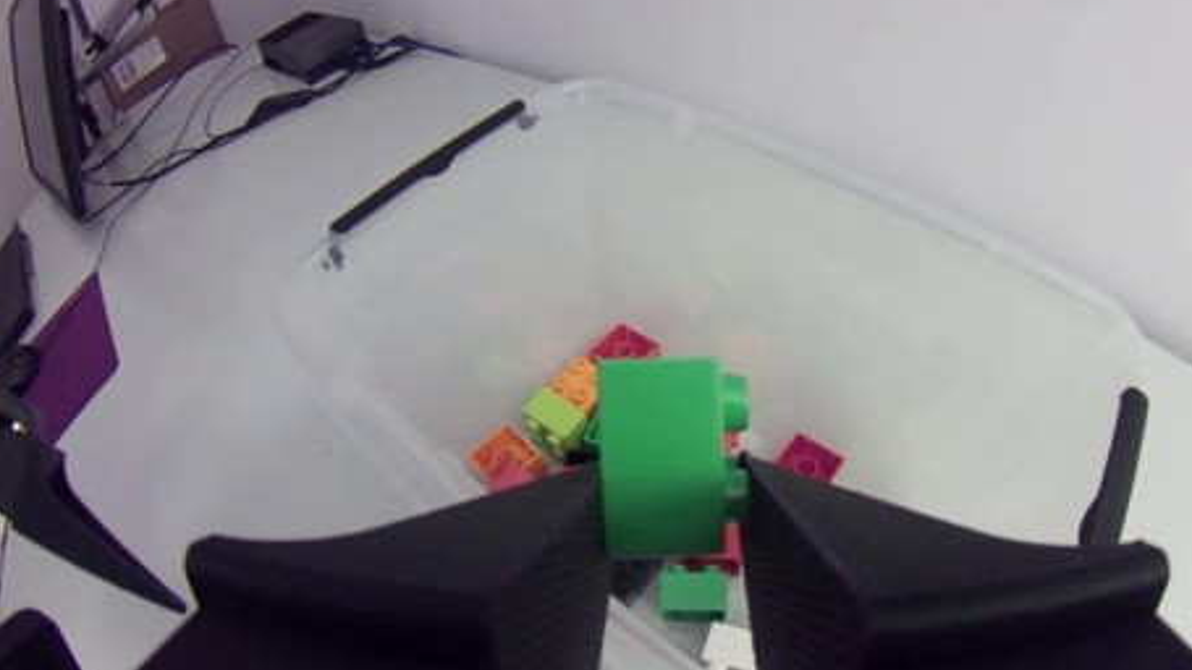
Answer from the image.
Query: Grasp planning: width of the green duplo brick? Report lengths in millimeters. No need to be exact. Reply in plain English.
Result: Close to 21 millimetres.
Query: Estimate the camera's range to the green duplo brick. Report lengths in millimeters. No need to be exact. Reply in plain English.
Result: It's 92 millimetres away.
